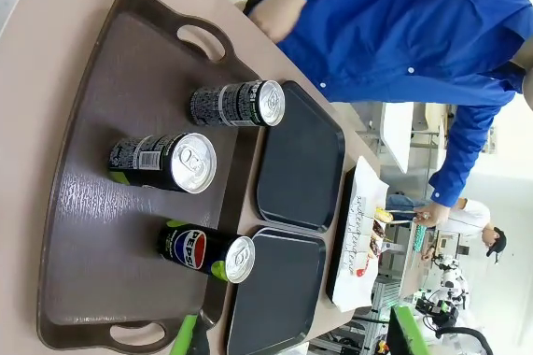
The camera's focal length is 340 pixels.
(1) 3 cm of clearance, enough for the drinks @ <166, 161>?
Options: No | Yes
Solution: No
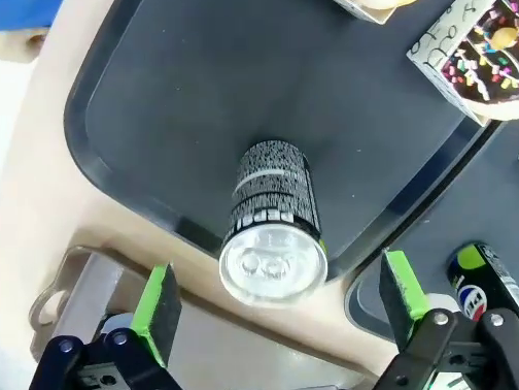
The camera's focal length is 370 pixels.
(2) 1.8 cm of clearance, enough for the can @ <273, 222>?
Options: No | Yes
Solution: No
